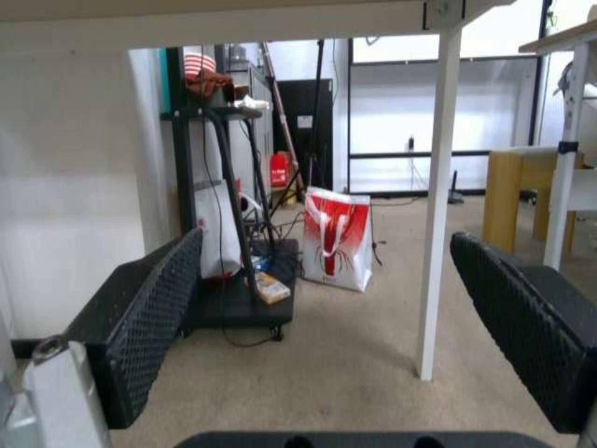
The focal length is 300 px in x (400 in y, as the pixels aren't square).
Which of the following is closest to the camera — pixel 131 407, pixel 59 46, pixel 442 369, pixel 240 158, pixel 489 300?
pixel 131 407

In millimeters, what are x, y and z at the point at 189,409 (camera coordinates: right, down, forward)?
(-283, 352, 774)

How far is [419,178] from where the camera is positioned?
114.29 inches

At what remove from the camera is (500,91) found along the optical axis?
8.930 feet

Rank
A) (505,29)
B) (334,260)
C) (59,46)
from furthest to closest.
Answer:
(505,29) → (334,260) → (59,46)

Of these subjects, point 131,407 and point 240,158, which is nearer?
point 131,407

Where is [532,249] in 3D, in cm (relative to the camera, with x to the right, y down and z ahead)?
(127.0, 9.3, 163.9)

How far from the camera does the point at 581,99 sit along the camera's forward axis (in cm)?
105.2

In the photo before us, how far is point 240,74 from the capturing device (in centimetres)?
178.0

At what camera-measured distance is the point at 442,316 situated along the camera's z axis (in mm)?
1106

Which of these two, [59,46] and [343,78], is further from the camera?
[343,78]

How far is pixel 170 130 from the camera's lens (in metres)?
1.053

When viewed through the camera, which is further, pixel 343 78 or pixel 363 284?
pixel 343 78

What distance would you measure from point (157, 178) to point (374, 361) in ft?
2.641

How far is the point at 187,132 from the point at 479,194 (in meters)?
2.855

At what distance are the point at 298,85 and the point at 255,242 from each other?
1538 mm

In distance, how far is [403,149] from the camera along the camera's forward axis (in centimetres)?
286.2

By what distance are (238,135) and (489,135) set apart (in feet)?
7.923

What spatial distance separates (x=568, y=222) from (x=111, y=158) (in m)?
2.085

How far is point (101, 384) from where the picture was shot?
2.58 inches

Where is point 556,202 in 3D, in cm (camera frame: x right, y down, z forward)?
(96.6, -6.8, 113.1)

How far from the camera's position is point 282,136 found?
9.294 ft

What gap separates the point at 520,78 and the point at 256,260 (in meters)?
2.771
